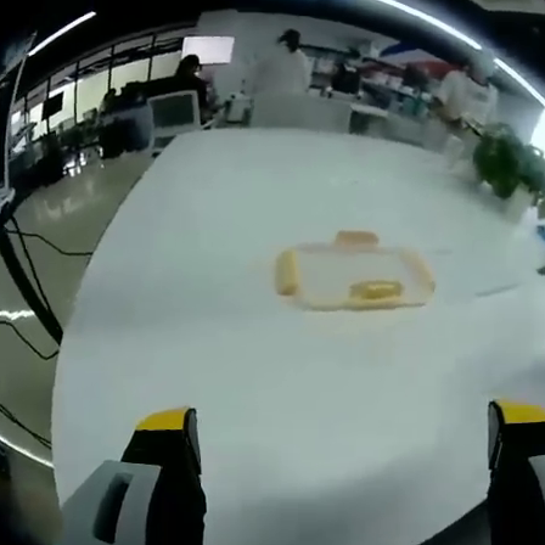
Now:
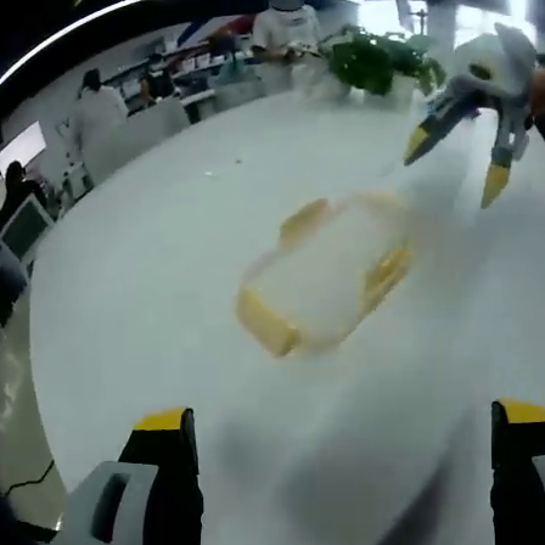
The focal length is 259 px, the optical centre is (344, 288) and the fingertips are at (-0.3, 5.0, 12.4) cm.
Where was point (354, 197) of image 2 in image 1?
[399, 250]
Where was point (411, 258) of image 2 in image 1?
[402, 305]
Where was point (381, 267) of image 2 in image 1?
[367, 287]
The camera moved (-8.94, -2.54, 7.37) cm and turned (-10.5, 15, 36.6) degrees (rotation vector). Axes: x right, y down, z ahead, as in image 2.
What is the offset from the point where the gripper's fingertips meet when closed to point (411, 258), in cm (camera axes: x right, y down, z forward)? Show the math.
Match in image 1: (402, 305)
Lens distortion: small
With the camera's turn undone = (402, 305) rotated by (10.5, -15, -36.6) degrees = (322, 244)
Disparity in x = 322 - 411 = -89 px
Pixels from centre = 322 - 344 = -22 px
Depth = (focal length × move right - pixels from centre × move ahead) / disparity = (259 × (-8.94) - (-22) × 7.37) / (-89) = (-2315.46 - (-162.14)) / (-89) = -2153.32 / (-89) = 24.2 cm
Right of the camera ≈ 6.5 cm
Down from the camera ≈ -2.9 cm
Offset = (right, down, depth) - fingertips = (6.5, -2.9, 24.2) - (-0.3, 5.0, 12.4) = (6.8, -7.9, 11.8) cm
Between the fingers? no
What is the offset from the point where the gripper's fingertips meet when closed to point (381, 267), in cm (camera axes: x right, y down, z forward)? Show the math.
Match in image 1: (367, 287)
Lens distortion: small
With the camera's turn undone = (367, 287) rotated by (10.5, -15, -36.6) degrees = (282, 249)
Disparity in x = 282 - 381 = -99 px
Pixels from centre = 282 - 344 = -62 px
Depth = (focal length × move right - pixels from centre × move ahead) / disparity = (259 × (-8.94) - (-62) × 7.37) / (-99) = (-2315.46 - (-456.94)) / (-99) = -1858.52 / (-99) = 18.8 cm
Right of the camera = (x - centre x) × depth / focal length = (381 - 344) × 18.8 / 259 = 2.7 cm
Down from the camera = (y - centre y) × depth / focal length = (267 - 288) × 18.8 / 259 = -1.5 cm
Offset = (right, down, depth) - fingertips = (2.7, -1.5, 18.8) - (-0.3, 5.0, 12.4) = (3.0, -6.5, 6.4) cm
Between the fingers? no
